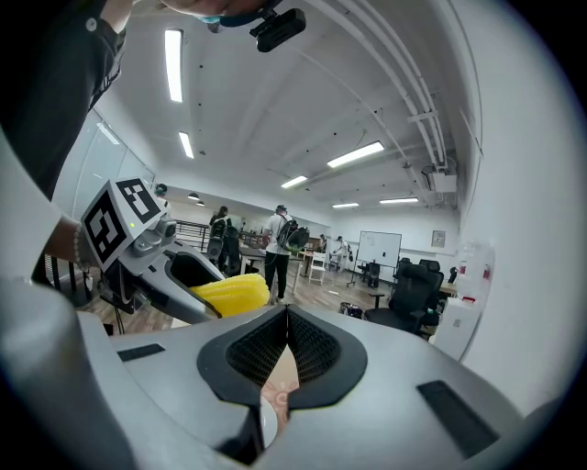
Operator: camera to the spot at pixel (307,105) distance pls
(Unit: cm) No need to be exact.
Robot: 206
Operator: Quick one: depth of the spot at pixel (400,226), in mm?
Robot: 4351
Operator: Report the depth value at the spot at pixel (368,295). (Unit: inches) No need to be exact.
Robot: 125
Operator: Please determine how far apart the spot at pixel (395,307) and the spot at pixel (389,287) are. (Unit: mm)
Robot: 3426
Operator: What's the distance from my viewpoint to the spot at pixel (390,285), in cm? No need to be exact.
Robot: 424
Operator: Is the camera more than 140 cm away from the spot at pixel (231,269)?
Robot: Yes
